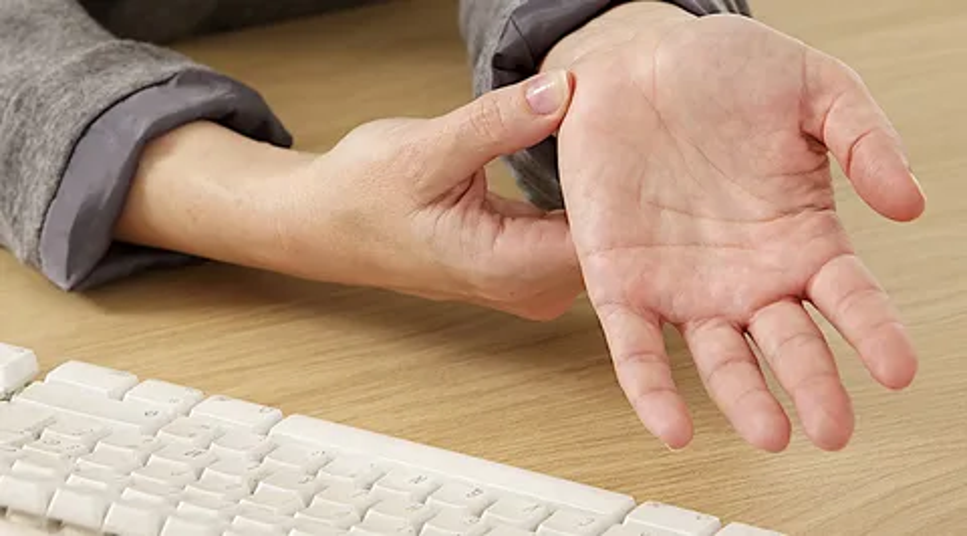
the keyboard key @ (x=452, y=464) longest visible dimension:
0.108 m
